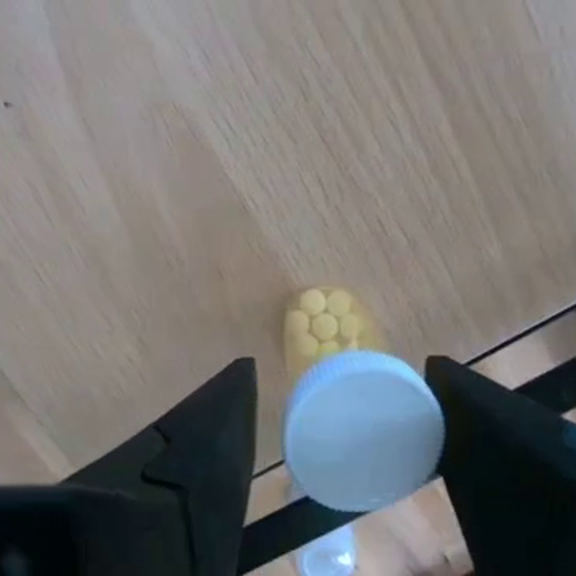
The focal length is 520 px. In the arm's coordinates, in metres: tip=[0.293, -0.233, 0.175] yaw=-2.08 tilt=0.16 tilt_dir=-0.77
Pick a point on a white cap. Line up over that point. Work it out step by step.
White cap: pixel (362, 431)
Going straight down, the gripper lands at: (349, 376)
Gap right in the image ≈ -0.001 m
Gap up in the image ≈ 0.000 m
Image right, in the arm's axes = (cos(yaw), sin(yaw)) = (cos(-2.08), sin(-2.08)) = (-0.487, -0.873)
Image up, in the arm's axes = (-sin(yaw), cos(yaw)) = (0.873, -0.487)
Move = gap right × image right + gap up × image up = -0.001 × (-0.487, -0.873) + 0.000 × (0.873, -0.487) = (0.000, 0.001) m
Target = tip + move = (0.293, -0.233) + (0.000, 0.001) = (0.293, -0.232) m
Distance to move = √(0.000² + 0.001²) = 0.001 m
Already lined up (within 0.02 m)? 0.001 < 0.02, so yes
